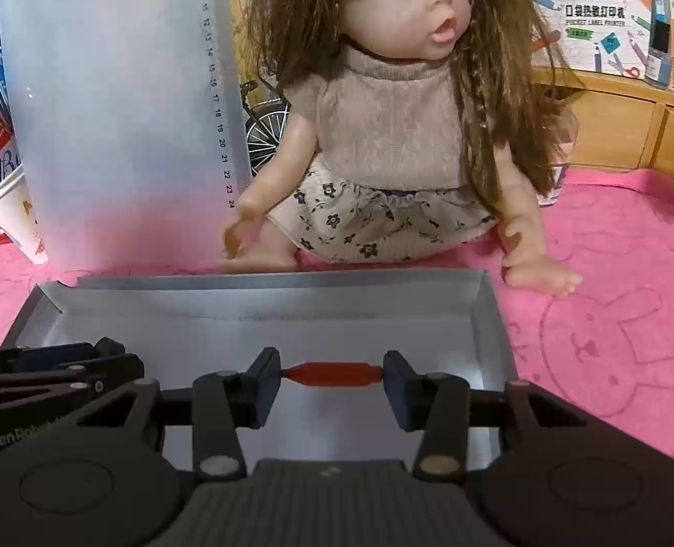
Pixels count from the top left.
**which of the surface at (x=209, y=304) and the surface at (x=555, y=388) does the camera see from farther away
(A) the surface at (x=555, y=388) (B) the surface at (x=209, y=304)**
(B)

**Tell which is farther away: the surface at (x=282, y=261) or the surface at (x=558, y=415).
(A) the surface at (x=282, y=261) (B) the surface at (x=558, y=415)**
(A)

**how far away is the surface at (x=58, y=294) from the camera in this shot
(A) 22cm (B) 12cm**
(A)

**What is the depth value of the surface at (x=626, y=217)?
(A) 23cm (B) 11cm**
(A)

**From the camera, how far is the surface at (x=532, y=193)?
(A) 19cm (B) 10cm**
(A)

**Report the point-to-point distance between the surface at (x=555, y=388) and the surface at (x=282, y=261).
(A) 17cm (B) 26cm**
(A)

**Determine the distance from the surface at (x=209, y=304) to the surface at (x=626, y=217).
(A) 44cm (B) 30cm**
(B)

